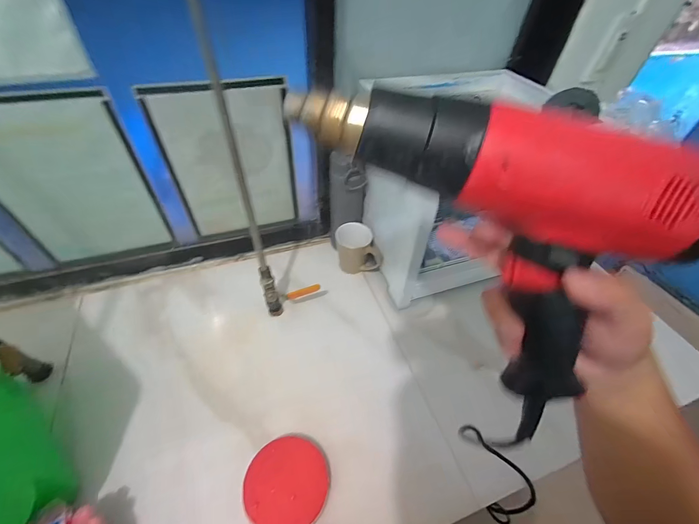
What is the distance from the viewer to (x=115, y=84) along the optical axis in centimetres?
46.1

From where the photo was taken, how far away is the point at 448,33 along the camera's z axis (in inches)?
27.81

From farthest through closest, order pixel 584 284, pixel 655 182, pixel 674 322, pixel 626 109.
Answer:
pixel 674 322
pixel 626 109
pixel 584 284
pixel 655 182

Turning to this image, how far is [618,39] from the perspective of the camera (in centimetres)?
65.3

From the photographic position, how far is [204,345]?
58.8 centimetres

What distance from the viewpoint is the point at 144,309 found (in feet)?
2.13

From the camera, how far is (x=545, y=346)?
237 millimetres

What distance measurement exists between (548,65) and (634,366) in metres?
0.70

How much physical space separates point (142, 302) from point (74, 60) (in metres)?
0.44

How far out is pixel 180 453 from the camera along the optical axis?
48.7 centimetres

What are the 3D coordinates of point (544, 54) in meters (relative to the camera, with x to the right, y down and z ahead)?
(0.411, -0.437, 0.656)

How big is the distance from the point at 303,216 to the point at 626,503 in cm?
67.1

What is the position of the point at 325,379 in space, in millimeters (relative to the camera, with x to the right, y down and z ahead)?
(-47, 223, 593)

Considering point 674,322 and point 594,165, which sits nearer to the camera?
point 594,165

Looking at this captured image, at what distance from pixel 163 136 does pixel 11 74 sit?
0.585ft

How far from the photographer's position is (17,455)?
1.350 feet

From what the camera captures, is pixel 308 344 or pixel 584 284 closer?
pixel 584 284

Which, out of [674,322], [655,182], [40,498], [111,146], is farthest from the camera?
[674,322]

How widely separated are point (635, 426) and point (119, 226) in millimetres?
812

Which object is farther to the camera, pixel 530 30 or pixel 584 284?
pixel 530 30

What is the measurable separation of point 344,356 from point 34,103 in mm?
627

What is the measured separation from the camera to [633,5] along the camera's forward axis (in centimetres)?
61.9

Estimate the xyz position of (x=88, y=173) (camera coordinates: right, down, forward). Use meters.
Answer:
(-0.451, -0.153, 0.538)
